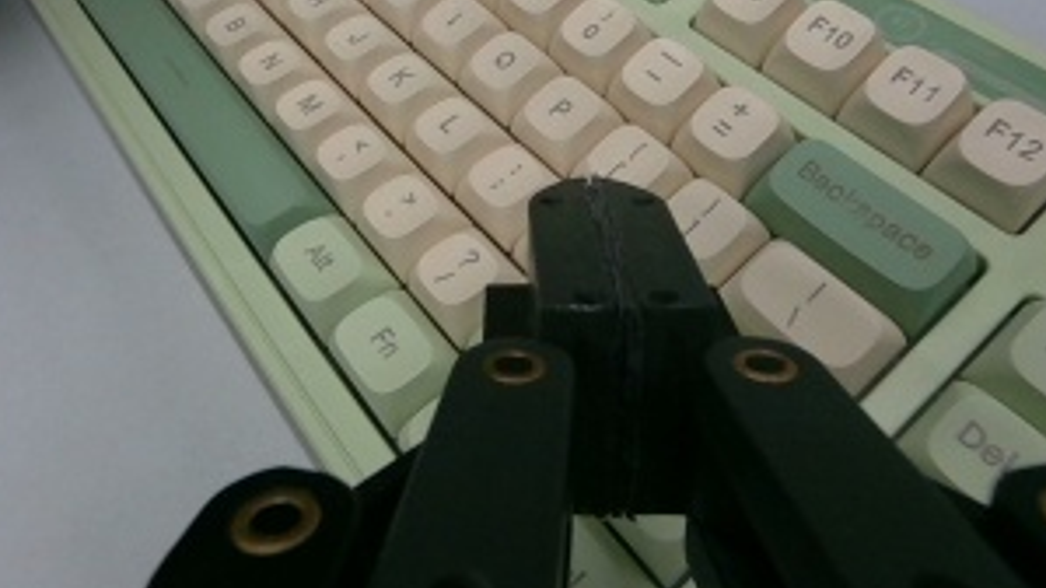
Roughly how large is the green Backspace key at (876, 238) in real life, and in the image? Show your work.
Real size ≈ 3.6 cm
Endpoints: (778, 161), (954, 300)
Size in pixels = sqrt((954 - 778)^2 + (300 - 161)^2) = 224 px
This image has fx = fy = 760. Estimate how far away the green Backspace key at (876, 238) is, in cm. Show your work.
Distance = focal length * real size / size in pixels = 760 * 3.6 / 224 = 12.2 cm
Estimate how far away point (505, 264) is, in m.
0.140
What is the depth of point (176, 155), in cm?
17.3
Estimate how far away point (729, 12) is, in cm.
15.7
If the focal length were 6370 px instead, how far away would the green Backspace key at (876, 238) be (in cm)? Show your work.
Distance = focal length * real size / size in pixels = 6370 * 3.6 / 224 = 102.4 cm
